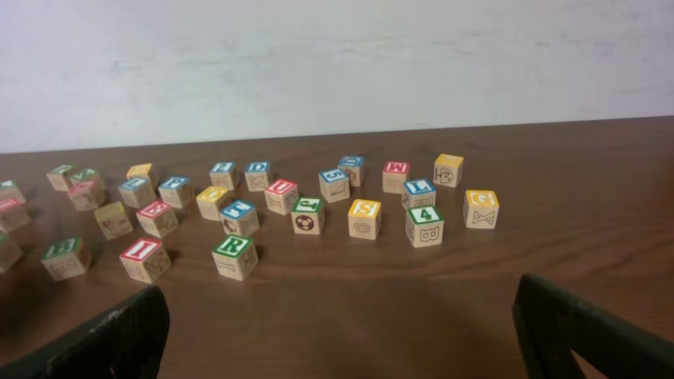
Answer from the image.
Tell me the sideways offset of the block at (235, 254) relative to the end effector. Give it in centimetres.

Roughly 9.3 centimetres left for the block at (235, 254).

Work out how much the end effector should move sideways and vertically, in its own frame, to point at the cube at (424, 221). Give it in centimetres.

You'd move 8.9 centimetres right and 10.0 centimetres down.

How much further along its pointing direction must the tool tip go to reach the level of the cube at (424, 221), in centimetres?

22.3 centimetres in the pointing direction.

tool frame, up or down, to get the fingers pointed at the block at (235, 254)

Move down.

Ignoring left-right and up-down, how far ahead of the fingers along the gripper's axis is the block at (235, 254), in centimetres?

Estimated 19.3 centimetres.

